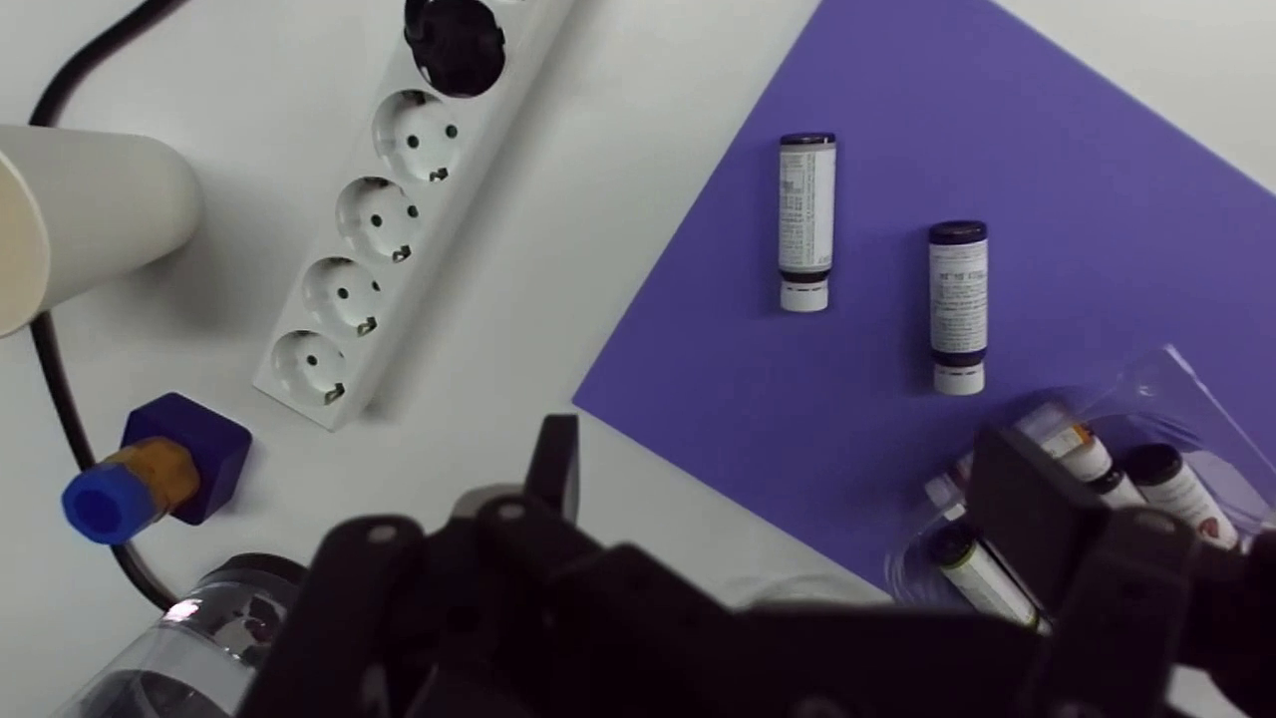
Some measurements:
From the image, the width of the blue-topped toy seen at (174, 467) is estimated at 5.8 cm.
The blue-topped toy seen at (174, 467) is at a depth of 38.1 cm.
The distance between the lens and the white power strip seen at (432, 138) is 32.9 cm.
